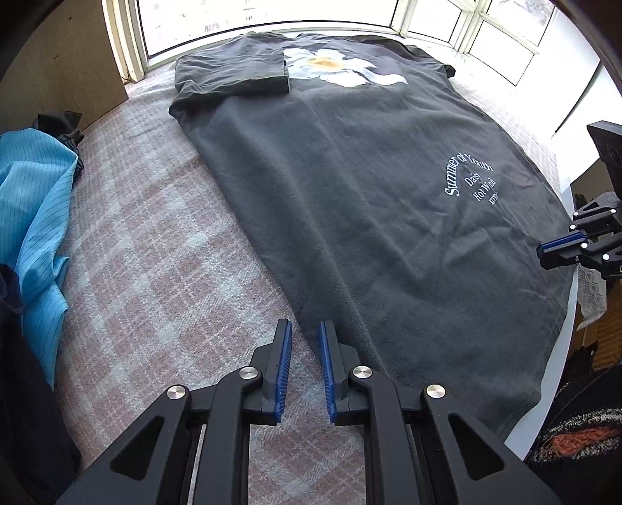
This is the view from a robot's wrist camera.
The spot at column 141, row 277 has a depth from the camera of 12.4 centimeters.
The spot at column 248, row 307 has a depth from the camera of 12.6 centimeters.
The spot at column 153, row 361 has a depth from the camera of 10.7 centimeters.
